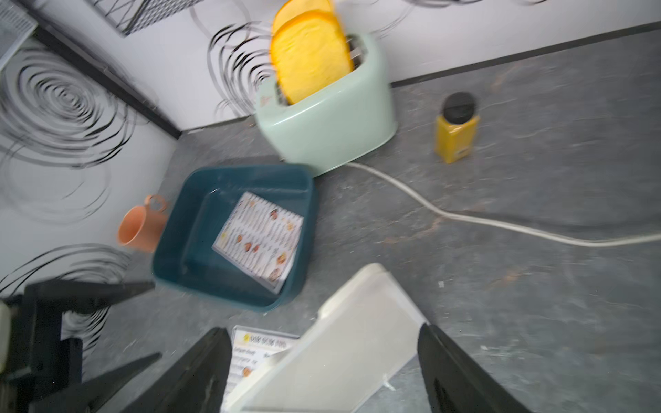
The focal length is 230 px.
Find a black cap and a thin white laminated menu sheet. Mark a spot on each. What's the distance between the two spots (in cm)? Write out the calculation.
Black cap: at (460, 102), depth ≈ 31.5 cm
Thin white laminated menu sheet: at (255, 243), depth ≈ 48.5 cm
Offset in the image plane ≈ 38.7 cm
Depth offset = 48.5 − 31.5 = 17.0 cm
Distance = √(offset in the image plane² + depth offset²) = √(38.7² + 17.0²) = 42.3 cm
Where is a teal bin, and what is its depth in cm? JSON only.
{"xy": [187, 264], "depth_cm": 53.0}
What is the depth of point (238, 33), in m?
0.510
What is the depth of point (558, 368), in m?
0.264
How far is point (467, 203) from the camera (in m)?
0.365
